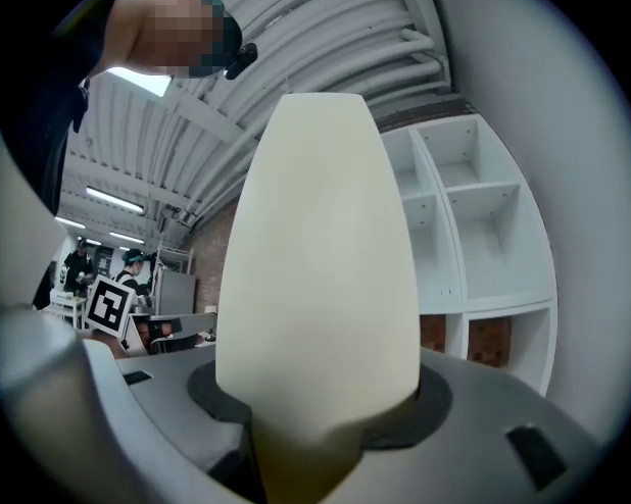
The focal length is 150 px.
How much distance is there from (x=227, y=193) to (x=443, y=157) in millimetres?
2297

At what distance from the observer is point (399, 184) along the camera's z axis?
2.158ft

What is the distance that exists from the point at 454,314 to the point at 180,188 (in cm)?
356.9

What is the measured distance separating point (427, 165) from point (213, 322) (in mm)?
678

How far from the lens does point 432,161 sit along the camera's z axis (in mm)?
378

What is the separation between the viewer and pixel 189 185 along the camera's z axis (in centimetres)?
208.6

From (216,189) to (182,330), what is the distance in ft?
6.792

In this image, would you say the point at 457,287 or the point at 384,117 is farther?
the point at 384,117

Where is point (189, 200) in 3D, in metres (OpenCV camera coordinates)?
(-2.463, -1.010, 2.458)

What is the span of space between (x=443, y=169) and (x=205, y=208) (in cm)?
281.4

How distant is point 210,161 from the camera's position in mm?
1701

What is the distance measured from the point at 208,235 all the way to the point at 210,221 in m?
0.276

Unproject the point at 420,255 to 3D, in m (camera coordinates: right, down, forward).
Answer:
(0.417, 0.014, 0.544)

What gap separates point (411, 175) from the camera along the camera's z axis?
627mm

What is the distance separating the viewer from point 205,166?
1778 mm

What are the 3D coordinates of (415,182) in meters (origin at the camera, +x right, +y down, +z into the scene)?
(0.467, -0.331, 0.615)

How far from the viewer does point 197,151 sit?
1.506 metres

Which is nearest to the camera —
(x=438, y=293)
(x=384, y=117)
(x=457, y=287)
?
(x=457, y=287)

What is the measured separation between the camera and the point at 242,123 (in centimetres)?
129.4

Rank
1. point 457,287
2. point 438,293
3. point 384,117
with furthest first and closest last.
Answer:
point 384,117 → point 438,293 → point 457,287

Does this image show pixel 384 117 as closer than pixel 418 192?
No

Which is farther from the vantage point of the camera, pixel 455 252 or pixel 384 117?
pixel 384 117

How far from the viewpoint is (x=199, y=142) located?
1382 millimetres
